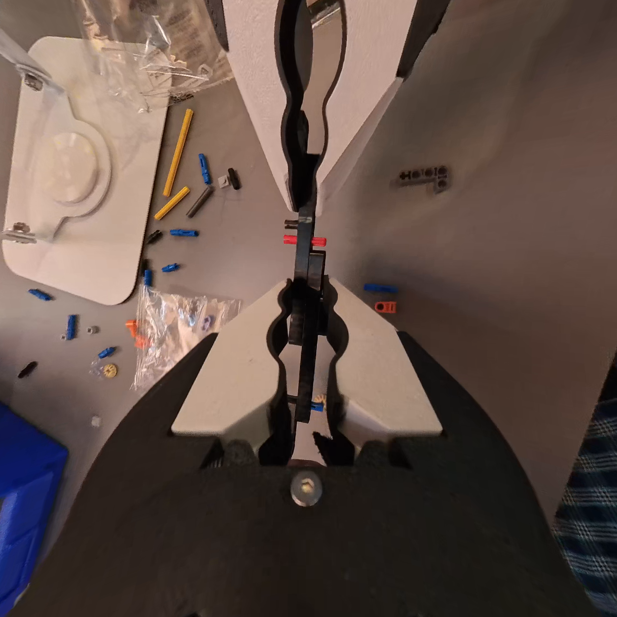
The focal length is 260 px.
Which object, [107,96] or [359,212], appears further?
[107,96]

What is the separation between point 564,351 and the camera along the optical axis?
16.6 cm

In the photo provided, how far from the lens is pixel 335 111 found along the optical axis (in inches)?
3.76

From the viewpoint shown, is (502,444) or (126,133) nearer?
(502,444)

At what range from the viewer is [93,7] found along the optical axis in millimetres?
217

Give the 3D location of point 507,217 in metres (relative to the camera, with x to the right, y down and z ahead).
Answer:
(0.130, -0.060, 0.169)

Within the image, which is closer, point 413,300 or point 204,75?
point 413,300

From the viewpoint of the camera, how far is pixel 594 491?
7.28 inches

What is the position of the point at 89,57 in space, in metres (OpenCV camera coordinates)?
(-0.195, -0.224, 0.230)

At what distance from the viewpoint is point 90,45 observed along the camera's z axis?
229mm

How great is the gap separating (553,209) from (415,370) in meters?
0.169

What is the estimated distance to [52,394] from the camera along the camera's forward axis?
26.9 centimetres

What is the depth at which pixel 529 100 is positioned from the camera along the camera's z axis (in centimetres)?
16.3

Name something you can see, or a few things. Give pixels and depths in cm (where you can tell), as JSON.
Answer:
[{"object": "blue pin", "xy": [316, 407]}, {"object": "black pin", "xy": [290, 223], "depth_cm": 14.1}, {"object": "lone orange connector", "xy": [385, 306], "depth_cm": 18.5}, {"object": "white board", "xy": [132, 219], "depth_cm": 23.1}, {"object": "grey table", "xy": [484, 233], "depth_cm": 17.3}]

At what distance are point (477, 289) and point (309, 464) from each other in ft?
0.596

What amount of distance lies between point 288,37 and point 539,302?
7.78 inches

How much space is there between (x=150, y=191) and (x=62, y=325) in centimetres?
16.6

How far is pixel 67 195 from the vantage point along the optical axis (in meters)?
0.235
